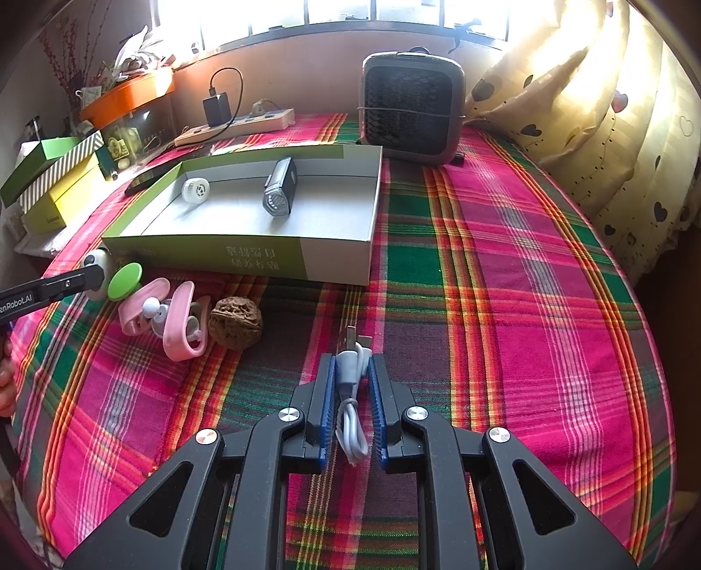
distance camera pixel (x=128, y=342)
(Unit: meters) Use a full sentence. From the viewpoint of this photo, pixel (x=128, y=342) is 0.140 meters away.
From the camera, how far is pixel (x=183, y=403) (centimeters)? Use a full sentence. The camera sees pixel (x=183, y=403) at a depth of 11.7 centimeters.
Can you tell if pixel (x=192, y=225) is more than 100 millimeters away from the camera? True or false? true
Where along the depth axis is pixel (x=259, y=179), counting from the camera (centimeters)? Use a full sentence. Pixel (x=259, y=179) appears at a camera distance of 26.1 centimeters.
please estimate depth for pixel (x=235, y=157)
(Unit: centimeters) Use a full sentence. Pixel (x=235, y=157) is at a depth of 24.7 centimeters.
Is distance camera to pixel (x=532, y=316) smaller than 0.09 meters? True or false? false
